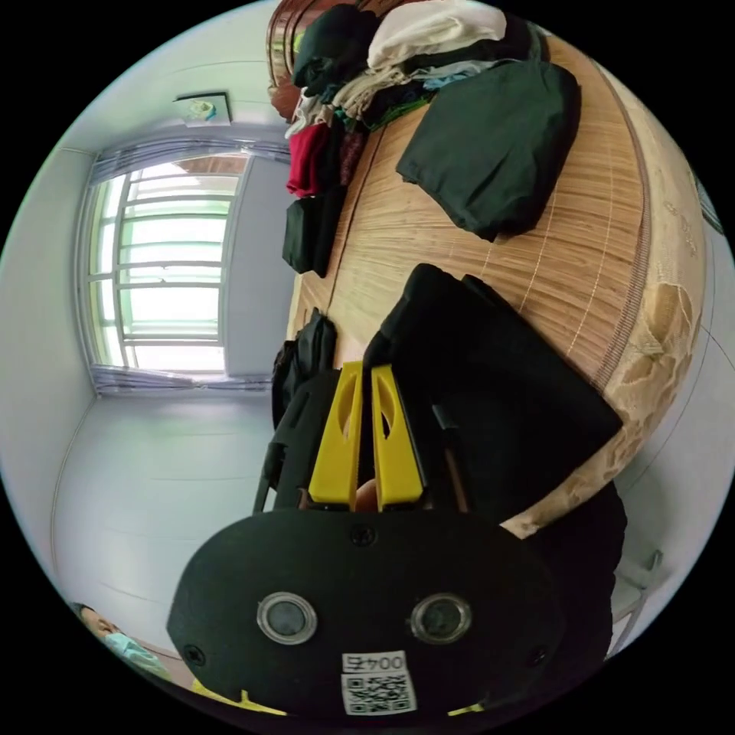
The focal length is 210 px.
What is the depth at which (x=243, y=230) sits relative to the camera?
5.089ft

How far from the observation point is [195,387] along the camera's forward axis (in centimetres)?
205.8

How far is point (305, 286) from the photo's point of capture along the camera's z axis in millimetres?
1124

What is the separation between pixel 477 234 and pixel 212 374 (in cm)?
288.4

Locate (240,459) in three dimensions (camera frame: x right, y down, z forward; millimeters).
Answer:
(-1220, 820, 1721)

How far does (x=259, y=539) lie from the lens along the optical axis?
42 millimetres

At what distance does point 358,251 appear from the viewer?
0.554 m

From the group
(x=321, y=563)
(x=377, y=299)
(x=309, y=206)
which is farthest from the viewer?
(x=309, y=206)

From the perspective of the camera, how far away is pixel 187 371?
2.077 meters

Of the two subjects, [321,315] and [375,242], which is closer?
[375,242]

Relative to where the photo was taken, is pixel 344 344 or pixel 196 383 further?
pixel 196 383

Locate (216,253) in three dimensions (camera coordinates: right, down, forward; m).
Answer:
(-1.555, -1.223, 1.653)

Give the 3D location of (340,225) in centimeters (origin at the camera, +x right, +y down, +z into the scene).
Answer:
(-10.5, -54.7, 68.3)

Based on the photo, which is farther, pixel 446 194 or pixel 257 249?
pixel 257 249

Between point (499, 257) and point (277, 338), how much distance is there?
2340 mm

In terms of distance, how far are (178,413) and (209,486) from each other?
1039 mm

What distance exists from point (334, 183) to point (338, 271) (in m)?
0.401

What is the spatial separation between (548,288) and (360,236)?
1.736 ft

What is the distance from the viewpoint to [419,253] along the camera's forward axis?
1.125 feet

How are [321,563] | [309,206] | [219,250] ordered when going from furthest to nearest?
[219,250] → [309,206] → [321,563]

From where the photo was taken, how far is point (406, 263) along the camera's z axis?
1.232ft

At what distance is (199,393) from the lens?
2106mm

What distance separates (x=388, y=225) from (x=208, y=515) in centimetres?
212.0
